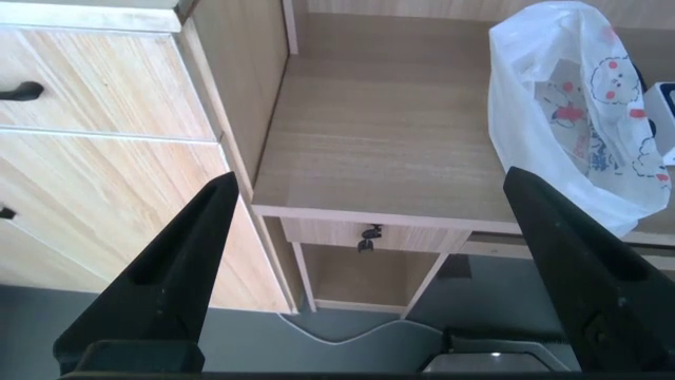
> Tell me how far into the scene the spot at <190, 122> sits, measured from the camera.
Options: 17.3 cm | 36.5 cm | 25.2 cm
36.5 cm
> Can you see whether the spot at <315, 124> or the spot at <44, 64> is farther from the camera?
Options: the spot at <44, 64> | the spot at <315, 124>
the spot at <315, 124>
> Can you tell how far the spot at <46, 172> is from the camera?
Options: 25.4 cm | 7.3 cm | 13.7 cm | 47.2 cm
47.2 cm
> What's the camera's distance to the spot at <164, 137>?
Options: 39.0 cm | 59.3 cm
39.0 cm
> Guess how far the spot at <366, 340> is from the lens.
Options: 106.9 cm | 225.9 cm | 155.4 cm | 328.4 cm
106.9 cm
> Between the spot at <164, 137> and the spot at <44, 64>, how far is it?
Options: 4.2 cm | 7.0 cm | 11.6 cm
11.6 cm
